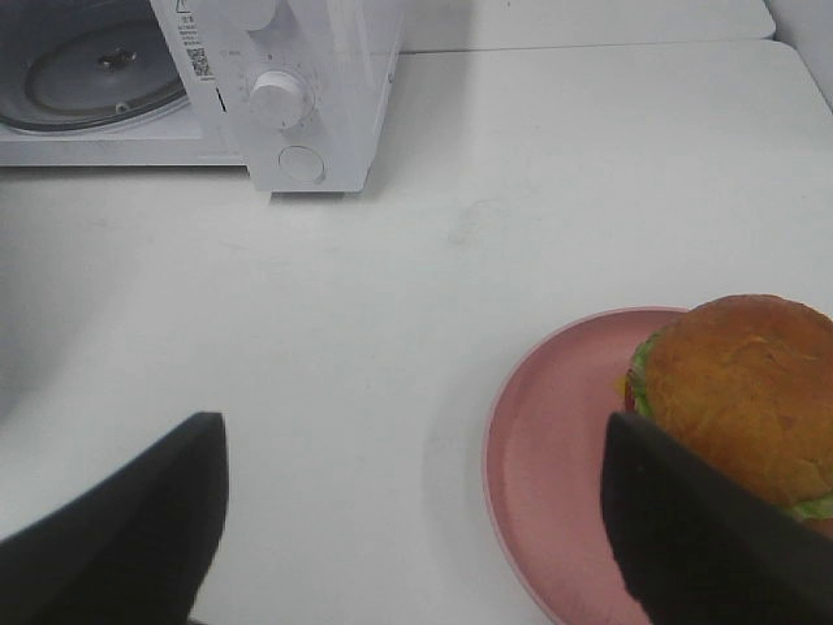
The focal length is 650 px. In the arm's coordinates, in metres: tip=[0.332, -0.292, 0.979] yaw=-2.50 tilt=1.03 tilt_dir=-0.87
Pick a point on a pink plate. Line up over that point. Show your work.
Pink plate: pixel (560, 444)
Where the gripper would land: below the image
Gap right in the image: about 0.066 m
Gap up in the image: about 0.110 m
Image right, in the arm's axes = (cos(yaw), sin(yaw)) = (cos(-2.50), sin(-2.50)) = (-0.801, -0.598)
Image up, in the arm's axes = (-sin(yaw), cos(yaw)) = (0.598, -0.801)
Move = gap right * image right + gap up * image up = 0.066 * (-0.801, -0.598) + 0.110 * (0.598, -0.801) = (0.013, -0.128) m
New position = tip + move = (0.332, -0.292) + (0.013, -0.128) = (0.345, -0.420) m
Length of the move = sqrt(0.013^2 + (-0.128)^2) = 0.129 m
Lined up already (within 0.02 m)? 0.129 >= 0.02, so no
